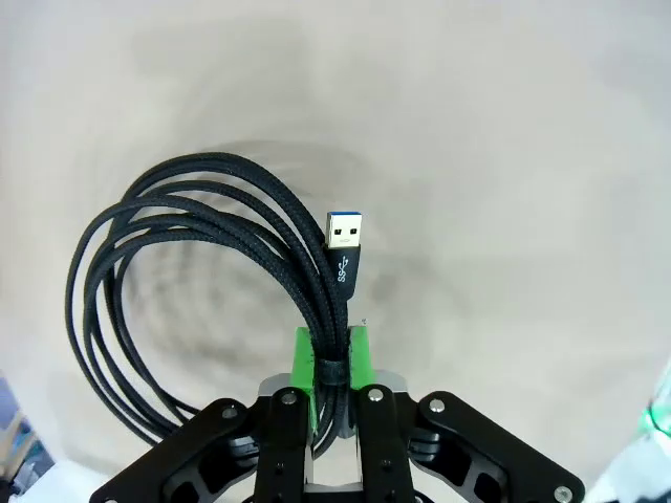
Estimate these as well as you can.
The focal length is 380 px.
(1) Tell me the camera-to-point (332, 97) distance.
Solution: 15.3cm.
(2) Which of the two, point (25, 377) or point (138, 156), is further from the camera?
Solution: Point (25, 377).
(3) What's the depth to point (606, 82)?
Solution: 13.0cm.
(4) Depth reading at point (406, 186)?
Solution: 16.4cm.
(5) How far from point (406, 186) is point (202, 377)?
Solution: 17.1cm.
